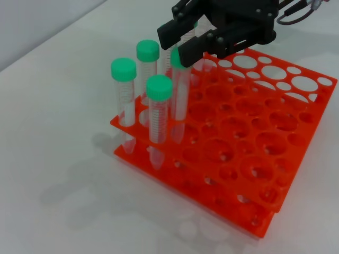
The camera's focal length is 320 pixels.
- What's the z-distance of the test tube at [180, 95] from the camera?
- approx. 11.6 inches
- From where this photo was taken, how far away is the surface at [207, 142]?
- approx. 12.1 inches
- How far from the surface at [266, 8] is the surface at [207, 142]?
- approx. 5.0 inches
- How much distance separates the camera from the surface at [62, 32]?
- approx. 19.5 inches
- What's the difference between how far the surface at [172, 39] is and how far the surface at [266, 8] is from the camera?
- approx. 1.9 inches
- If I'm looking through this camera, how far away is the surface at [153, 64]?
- approx. 11.4 inches
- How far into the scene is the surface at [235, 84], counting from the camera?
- approx. 14.6 inches
